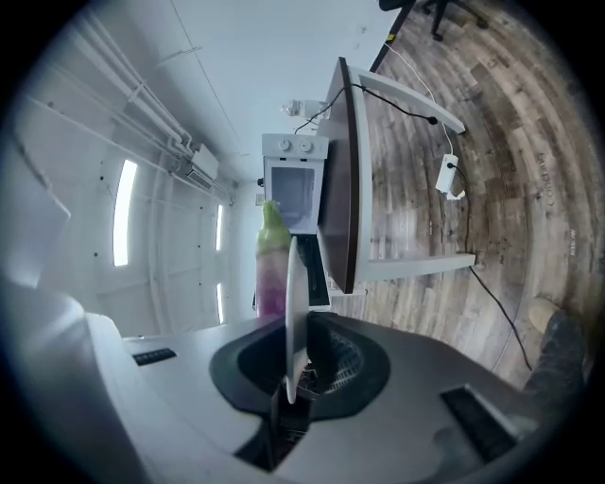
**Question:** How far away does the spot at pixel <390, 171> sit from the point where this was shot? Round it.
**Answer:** The spot at pixel <390, 171> lies at roughly 45 in from the camera.

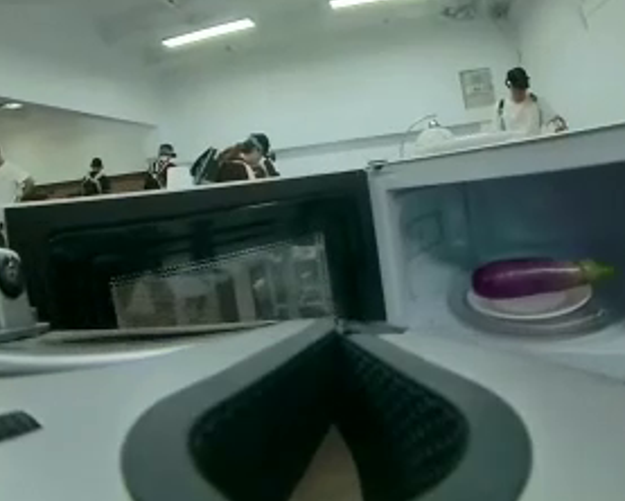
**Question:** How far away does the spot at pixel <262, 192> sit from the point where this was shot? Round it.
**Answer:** The spot at pixel <262, 192> lies at roughly 12 in from the camera.

